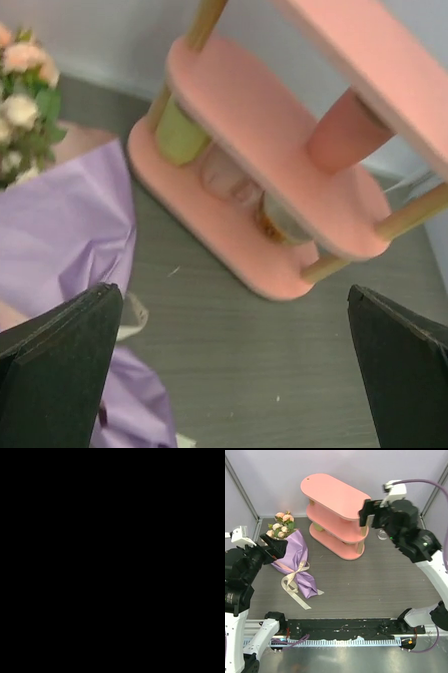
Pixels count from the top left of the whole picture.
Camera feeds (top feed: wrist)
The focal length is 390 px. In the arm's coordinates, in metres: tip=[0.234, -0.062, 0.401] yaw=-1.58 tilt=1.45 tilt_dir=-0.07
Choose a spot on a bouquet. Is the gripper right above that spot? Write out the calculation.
Bouquet: pixel (42, 235)
Spot straight below the gripper: (71, 420)
Error right in the picture ≈ -0.078 m
Error up in the picture ≈ 0.167 m
Picture right, in the arm's axes = (cos(yaw), sin(yaw)) = (cos(-1.58), sin(-1.58)) = (-0.009, -1.000)
Picture up, in the arm's axes = (-sin(yaw), cos(yaw)) = (1.000, -0.009)
Move = error right × picture right + error up × picture up = -0.078 × (-0.009, -1.000) + 0.167 × (1.000, -0.009) = (0.168, 0.076) m
New position = tip + move = (0.234, -0.062) + (0.168, 0.076) = (0.402, 0.014) m
Length of the move = √(0.168² + 0.076²) = 0.184 m
Lined up (within 0.02 m)? 0.184 ≥ 0.02, so no
